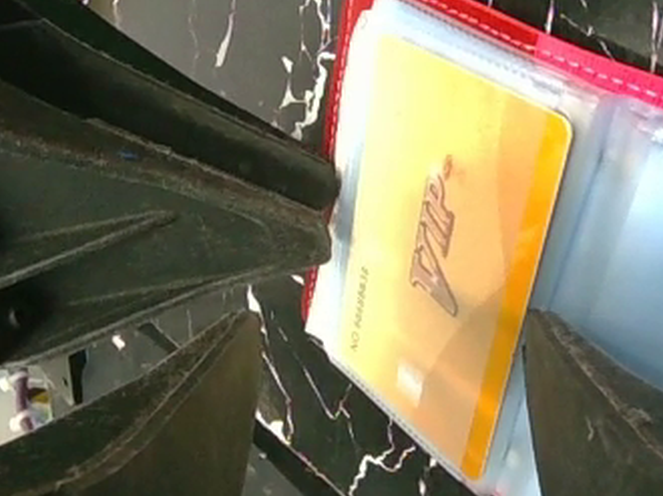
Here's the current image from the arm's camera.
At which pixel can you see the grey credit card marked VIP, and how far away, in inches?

The camera can't see the grey credit card marked VIP from here.

